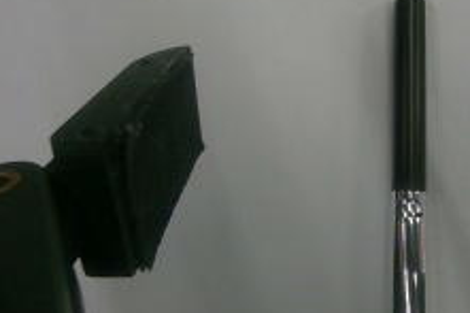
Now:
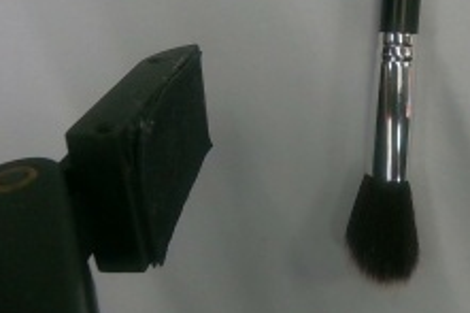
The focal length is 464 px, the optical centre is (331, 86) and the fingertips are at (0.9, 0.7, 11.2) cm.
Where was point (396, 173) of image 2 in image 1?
out of view
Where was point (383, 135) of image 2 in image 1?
[401, 290]
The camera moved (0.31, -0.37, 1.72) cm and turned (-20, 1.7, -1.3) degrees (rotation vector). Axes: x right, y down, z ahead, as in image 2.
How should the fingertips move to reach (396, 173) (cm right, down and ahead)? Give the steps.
Match in image 1: out of view, so can't triangulate
Estimated depth ≈ 14.4 cm
Right of the camera = (x − centre x) × depth ÷ focal length = (396 − 331) × 14.4 ÷ 464 = 2.0 cm
Down from the camera = (y − centre y) × depth ÷ focal length = (173 − 86) × 14.4 ÷ 464 = 2.7 cm
From the fingertips = (right, down, depth) − fingertips = (2.0, 2.7, 14.4) − (0.9, 0.7, 11.2) = (1.1, 2.0, 3.2) cm
If I closed now, would that point be between the fingertips? no
